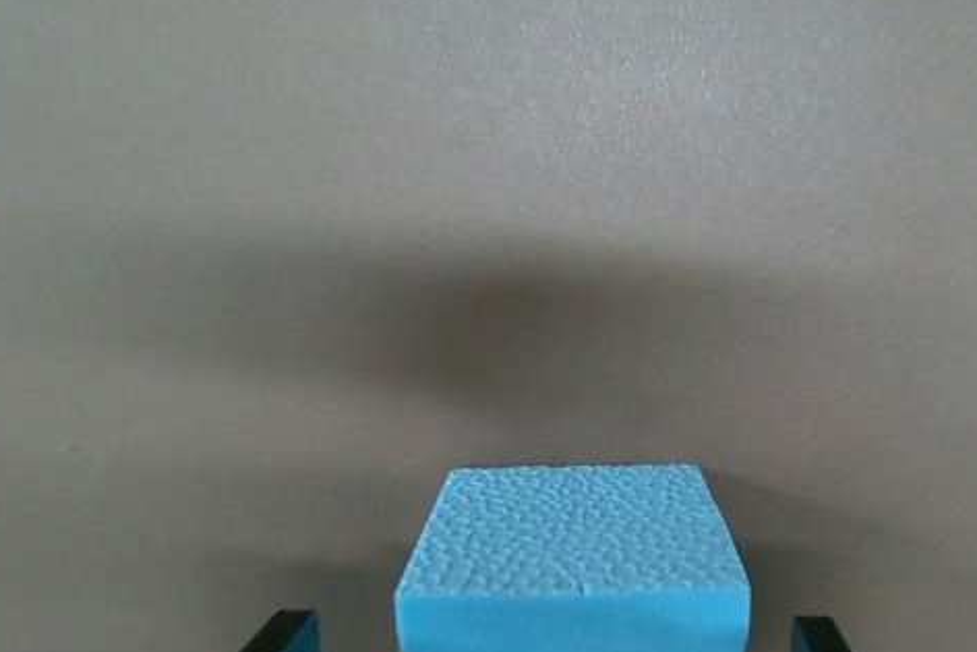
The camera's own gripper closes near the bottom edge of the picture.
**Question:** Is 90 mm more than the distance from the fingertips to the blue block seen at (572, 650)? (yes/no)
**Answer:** Yes.

